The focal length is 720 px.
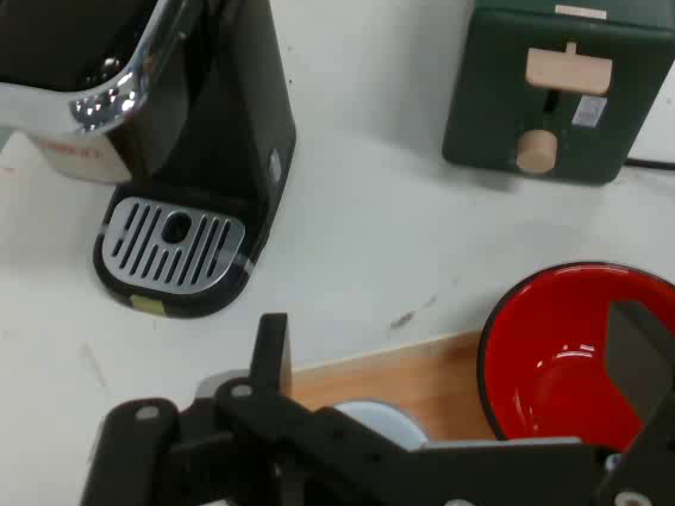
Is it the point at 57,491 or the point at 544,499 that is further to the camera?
the point at 57,491

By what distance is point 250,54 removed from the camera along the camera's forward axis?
0.43 m

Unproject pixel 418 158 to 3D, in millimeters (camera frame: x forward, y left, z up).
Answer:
(580, -65, 76)

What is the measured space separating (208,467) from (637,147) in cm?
53.4

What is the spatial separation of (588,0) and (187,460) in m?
0.41

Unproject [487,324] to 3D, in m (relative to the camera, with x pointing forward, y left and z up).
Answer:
(0.449, -0.093, -0.044)

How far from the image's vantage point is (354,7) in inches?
26.35

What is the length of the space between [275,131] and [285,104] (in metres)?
0.03

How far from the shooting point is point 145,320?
51.8 centimetres

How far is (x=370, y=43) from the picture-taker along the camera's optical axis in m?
0.65

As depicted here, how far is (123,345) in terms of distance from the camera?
1.672 ft

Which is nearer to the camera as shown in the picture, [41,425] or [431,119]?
[41,425]

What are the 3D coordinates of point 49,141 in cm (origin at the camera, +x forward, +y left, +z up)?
(34.7, 13.9, 5.4)

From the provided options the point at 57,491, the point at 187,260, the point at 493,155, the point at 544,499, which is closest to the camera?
the point at 544,499

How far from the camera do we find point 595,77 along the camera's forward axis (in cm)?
42.8

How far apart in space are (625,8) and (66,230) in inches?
16.61

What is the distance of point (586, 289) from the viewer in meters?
0.46

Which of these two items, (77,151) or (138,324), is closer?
(77,151)

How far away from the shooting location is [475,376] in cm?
48.3

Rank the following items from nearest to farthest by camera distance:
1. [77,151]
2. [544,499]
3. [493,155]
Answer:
1. [544,499]
2. [77,151]
3. [493,155]

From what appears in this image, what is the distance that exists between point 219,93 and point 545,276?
0.23 metres

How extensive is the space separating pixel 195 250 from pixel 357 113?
18.9 centimetres

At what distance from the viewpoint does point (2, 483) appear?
465 mm
